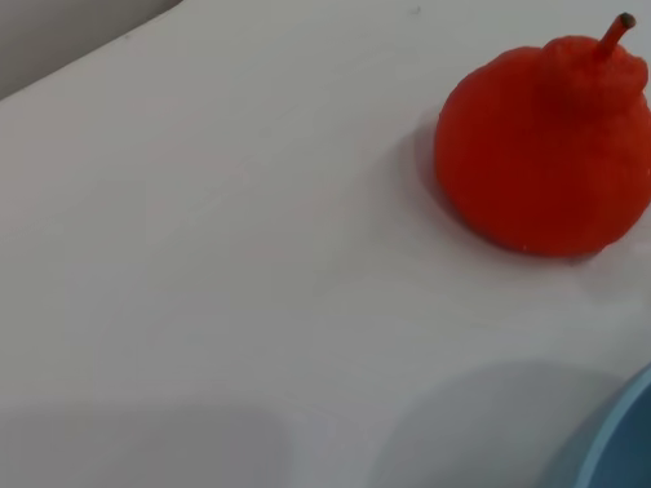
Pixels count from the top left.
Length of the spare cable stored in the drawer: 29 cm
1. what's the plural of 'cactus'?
It's 'cacti', though 'cactuses' is also accepted.
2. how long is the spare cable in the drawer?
29 cm
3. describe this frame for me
A glossy red fruit-like object with a short stem sits on a pale surface, with part of a blue rounded item cut off at the lower right corner.
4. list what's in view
red pear-shaped object, blue curved rim, pale surface
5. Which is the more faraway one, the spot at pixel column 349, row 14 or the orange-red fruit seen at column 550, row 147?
spot at pixel column 349, row 14
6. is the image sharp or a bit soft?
It's a bit soft, with little fine detail on the pale surface.
